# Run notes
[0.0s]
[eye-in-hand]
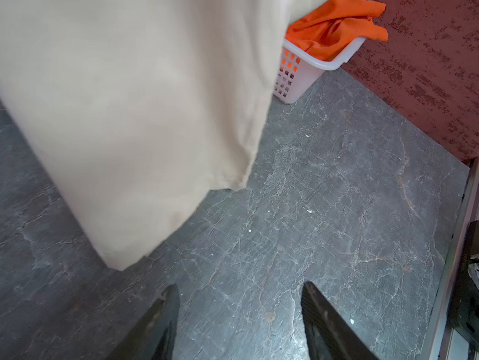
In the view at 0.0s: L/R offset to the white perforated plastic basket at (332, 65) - 13.6 centimetres right
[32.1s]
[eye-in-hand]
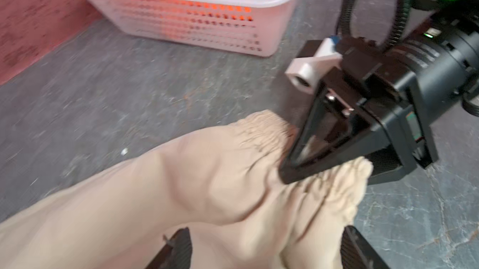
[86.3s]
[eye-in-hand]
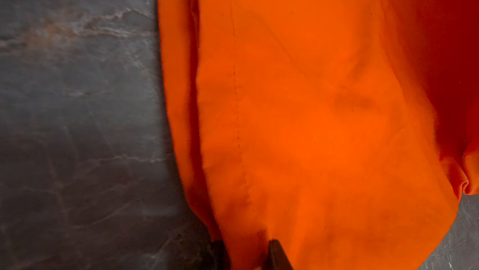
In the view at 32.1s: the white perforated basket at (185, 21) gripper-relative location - 10.3 centimetres left, 3.6 centimetres up, 27.6 centimetres forward
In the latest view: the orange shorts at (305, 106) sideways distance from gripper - 3.5 centimetres right
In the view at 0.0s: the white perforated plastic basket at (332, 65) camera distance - 28.8 centimetres
